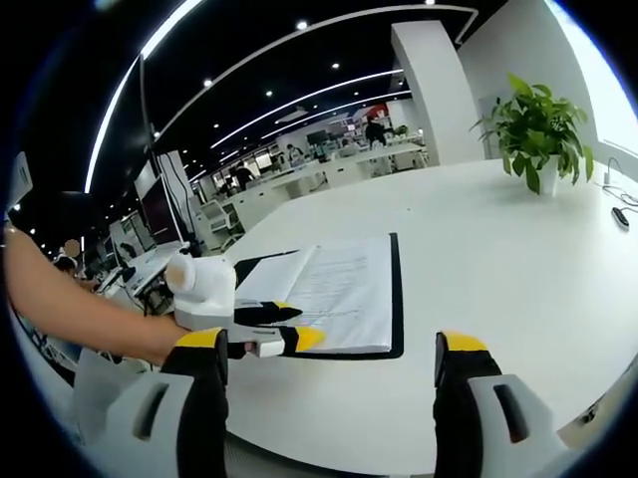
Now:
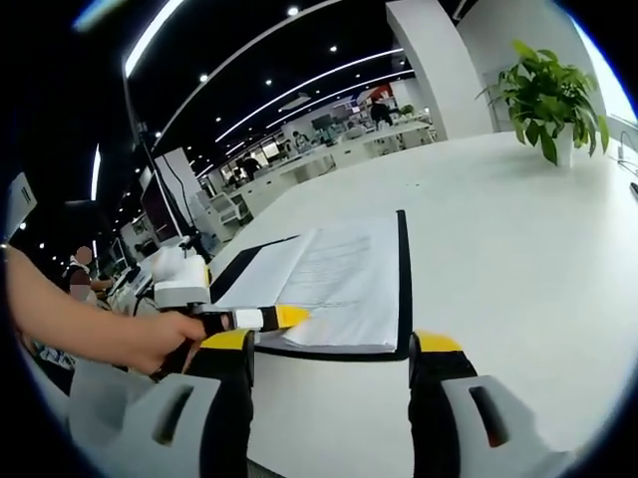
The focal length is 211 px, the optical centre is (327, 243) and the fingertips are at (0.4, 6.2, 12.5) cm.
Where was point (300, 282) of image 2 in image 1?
[302, 293]
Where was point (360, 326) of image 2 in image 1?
[360, 331]
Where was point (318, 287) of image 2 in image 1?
[319, 297]
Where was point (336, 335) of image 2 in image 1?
[340, 339]
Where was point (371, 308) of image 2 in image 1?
[369, 316]
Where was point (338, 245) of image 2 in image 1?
[337, 262]
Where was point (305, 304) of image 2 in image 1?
[308, 312]
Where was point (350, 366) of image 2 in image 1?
[352, 364]
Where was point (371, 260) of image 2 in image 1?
[369, 277]
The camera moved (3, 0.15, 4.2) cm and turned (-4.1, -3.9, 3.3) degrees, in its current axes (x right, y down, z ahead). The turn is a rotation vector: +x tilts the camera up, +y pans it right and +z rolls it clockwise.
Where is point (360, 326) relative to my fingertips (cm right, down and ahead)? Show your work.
In image 1: (360, 331)
Lens distortion: too large to triangulate
Estimated depth ≈ 20.9 cm
Right of the camera ≈ 3.5 cm
Down from the camera ≈ 8.8 cm
Offset = (right, down, depth) - fingertips = (3.5, 8.8, 20.9) - (0.4, 6.2, 12.5) = (3.1, 2.6, 8.4) cm
Between the fingers? no
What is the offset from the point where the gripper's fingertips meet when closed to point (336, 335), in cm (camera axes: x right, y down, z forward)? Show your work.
In image 1: (340, 339)
Lens distortion: small
Without the rotation = (340, 339) rotated by (4.1, 3.9, -3.3) degrees = (359, 321)
Shift in x = 359 - 336 = 23 px
Pixels from centre = 359 - 327 = 32 px
Depth = (focal length × move right - pixels from centre × move ahead) / shift = (211 × 3 - 32 × 4.2) / 23 = (633 - 134.4) / 23 = 498.6 / 23 = 21.7 cm
Right of the camera ≈ 1.0 cm
Down from the camera ≈ 10.1 cm
Offset = (right, down, depth) - fingertips = (1.0, 10.1, 21.7) - (0.4, 6.2, 12.5) = (0.6, 3.9, 9.2) cm
Between the fingers? no
